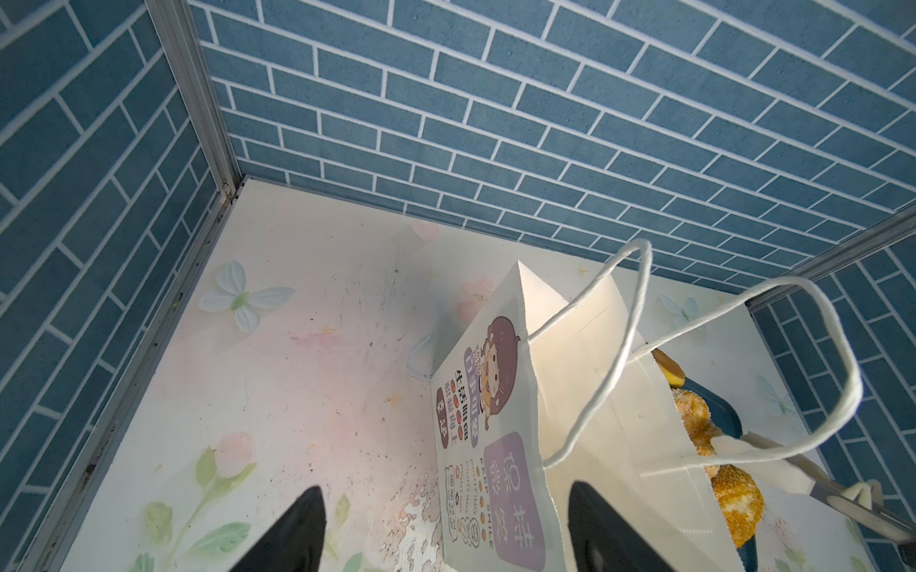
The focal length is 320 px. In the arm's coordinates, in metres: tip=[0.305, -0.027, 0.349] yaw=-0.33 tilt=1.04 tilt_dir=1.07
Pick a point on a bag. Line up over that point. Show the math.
Bag: at (532, 370)
Where the gripper would land: (359, 519)
Offset right in the picture ≈ 0.081 m
Offset up in the picture ≈ 0.073 m
Picture right, in the arm's axes = (cos(yaw), sin(yaw)) = (cos(-0.33), sin(-0.33)) = (0.946, -0.324)
Picture up, in the arm's axes = (-sin(yaw), cos(yaw)) = (0.324, 0.946)
Move = offset right × picture right + offset up × picture up = 0.081 × (0.946, -0.324) + 0.073 × (0.324, 0.946) = (0.100, 0.043) m
New position = tip + move = (0.305, -0.027) + (0.100, 0.043) = (0.405, 0.016) m
Length of the move = √(0.100² + 0.043²) = 0.109 m
Lined up already (within 0.02 m)? 0.109 ≥ 0.02, so no
